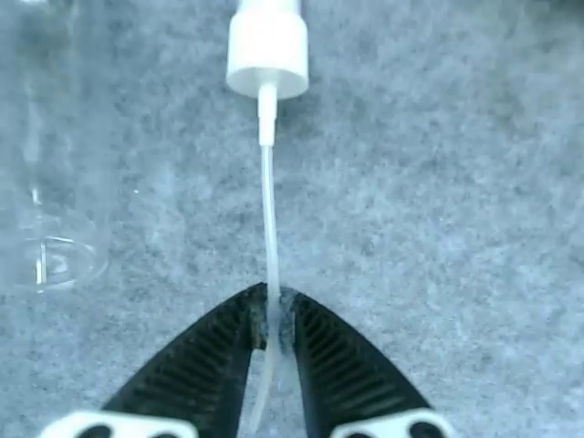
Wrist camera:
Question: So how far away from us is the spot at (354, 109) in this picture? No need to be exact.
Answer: Estimated at 14cm.

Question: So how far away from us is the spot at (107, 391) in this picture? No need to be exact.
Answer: Estimated at 18cm.

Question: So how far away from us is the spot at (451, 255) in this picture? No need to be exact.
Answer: Estimated at 16cm.

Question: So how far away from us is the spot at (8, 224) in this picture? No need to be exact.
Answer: Estimated at 15cm.

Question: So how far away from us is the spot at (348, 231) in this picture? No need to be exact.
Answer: Estimated at 15cm.

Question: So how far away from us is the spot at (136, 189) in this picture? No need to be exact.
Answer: Estimated at 15cm.

